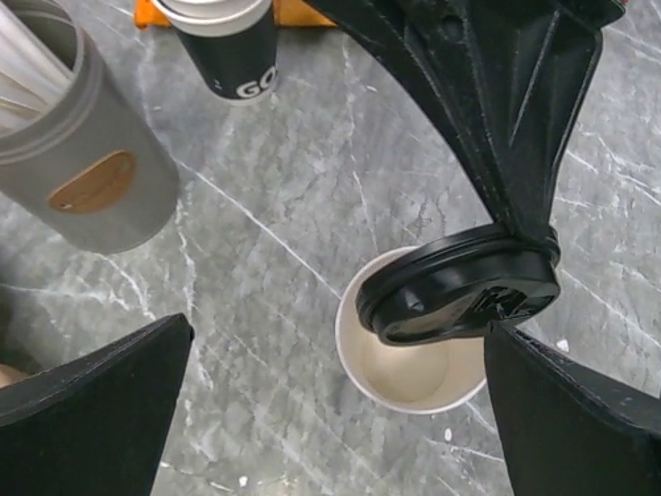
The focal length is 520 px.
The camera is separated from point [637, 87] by 44.1 cm.
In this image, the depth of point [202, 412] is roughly 36.2 cm.
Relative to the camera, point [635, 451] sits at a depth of 6.6 cm.
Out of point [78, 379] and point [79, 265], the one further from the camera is point [79, 265].
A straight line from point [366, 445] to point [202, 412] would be 11.7 cm long.
